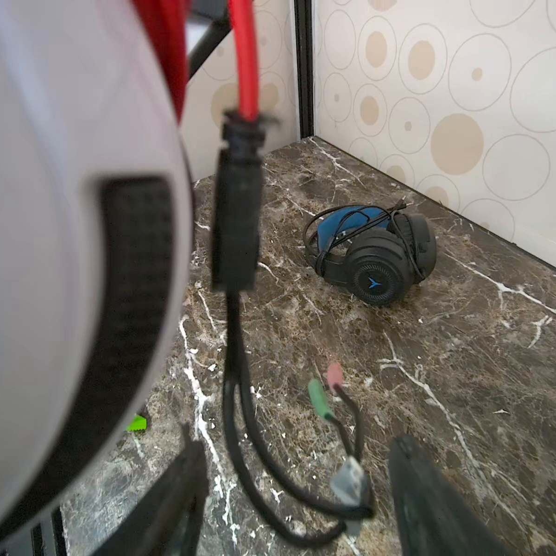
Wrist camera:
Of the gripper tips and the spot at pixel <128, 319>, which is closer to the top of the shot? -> the spot at pixel <128, 319>
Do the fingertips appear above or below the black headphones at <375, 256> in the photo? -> below
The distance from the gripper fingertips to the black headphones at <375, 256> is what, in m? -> 0.337
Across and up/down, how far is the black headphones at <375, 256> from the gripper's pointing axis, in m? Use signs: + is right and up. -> 0.103, -0.077
